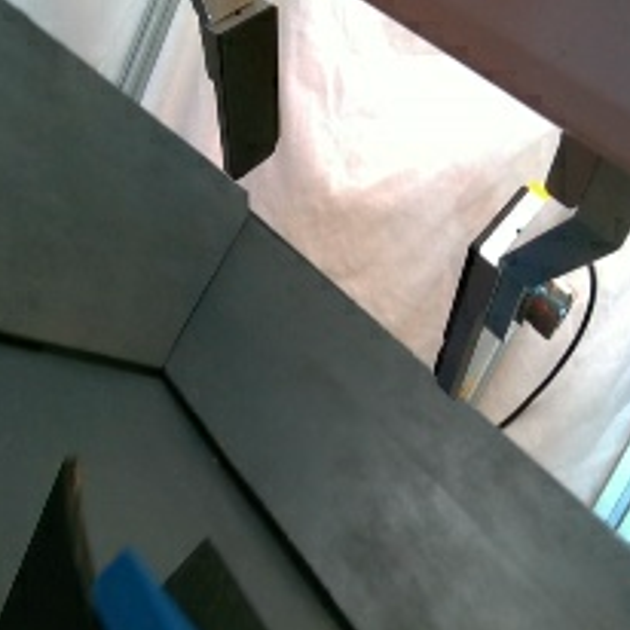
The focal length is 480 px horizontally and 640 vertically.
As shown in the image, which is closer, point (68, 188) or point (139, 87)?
point (68, 188)

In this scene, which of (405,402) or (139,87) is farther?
(139,87)

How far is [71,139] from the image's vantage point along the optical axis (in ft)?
1.38

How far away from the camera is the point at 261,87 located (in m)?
0.15

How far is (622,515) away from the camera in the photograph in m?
0.43

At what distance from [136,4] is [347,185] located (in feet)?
1.93

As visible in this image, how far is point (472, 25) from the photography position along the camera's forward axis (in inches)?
2.90

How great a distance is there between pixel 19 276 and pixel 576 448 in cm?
52.5

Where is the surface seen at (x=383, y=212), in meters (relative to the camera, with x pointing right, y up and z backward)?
(0.089, 0.099, -0.625)

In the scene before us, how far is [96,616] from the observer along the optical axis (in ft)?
0.47

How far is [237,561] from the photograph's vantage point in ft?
1.07

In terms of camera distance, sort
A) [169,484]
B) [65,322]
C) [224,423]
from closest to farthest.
1. [169,484]
2. [65,322]
3. [224,423]

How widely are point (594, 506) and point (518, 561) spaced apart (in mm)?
127

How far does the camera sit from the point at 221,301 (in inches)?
20.81

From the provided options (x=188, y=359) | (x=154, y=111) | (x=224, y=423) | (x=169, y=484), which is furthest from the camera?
(x=154, y=111)

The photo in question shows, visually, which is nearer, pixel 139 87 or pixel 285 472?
pixel 285 472

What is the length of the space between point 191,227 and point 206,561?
34.0 centimetres

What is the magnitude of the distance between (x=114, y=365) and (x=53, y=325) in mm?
66

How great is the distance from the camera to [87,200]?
423 mm

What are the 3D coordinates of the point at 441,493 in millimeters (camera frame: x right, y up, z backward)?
(106, -112, -397)

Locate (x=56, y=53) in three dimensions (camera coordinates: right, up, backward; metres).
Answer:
(-0.225, 0.170, -0.419)

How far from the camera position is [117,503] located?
297 mm

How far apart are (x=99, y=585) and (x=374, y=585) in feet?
0.82
